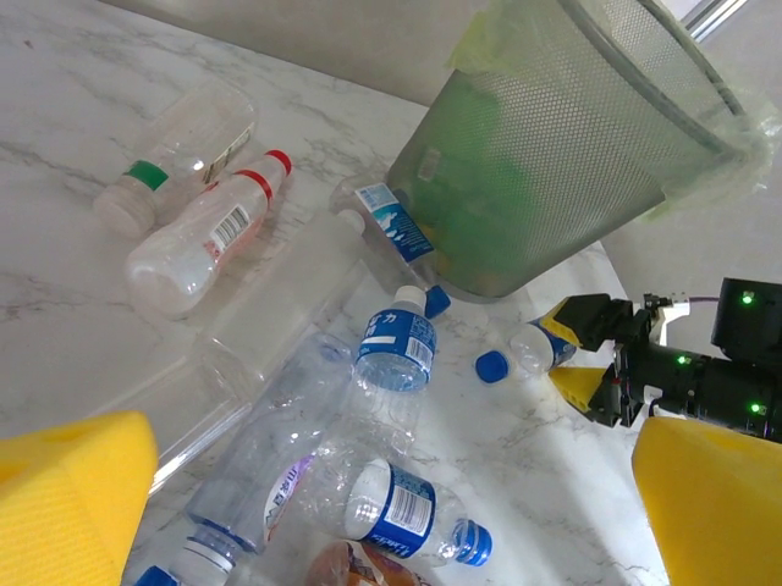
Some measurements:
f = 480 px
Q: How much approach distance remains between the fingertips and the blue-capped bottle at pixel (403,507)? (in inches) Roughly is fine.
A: 6 in
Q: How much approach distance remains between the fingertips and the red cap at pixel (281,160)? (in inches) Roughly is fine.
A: 15 in
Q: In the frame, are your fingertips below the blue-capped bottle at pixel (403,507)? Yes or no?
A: no
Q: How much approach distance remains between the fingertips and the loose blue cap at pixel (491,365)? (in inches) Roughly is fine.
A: 12 in
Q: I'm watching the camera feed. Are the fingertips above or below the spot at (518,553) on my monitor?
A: above
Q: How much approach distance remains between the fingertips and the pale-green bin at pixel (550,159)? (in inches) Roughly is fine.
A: 12 in
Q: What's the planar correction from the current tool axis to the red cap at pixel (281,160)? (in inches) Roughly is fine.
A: left: 4 in, down: 2 in
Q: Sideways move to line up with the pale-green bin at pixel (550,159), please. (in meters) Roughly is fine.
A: right: 0.12 m
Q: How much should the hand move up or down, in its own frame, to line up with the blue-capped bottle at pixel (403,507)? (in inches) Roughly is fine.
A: down: 9 in
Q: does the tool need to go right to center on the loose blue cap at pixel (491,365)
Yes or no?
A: yes
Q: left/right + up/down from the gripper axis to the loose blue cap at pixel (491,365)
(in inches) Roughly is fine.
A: right: 4 in, down: 9 in
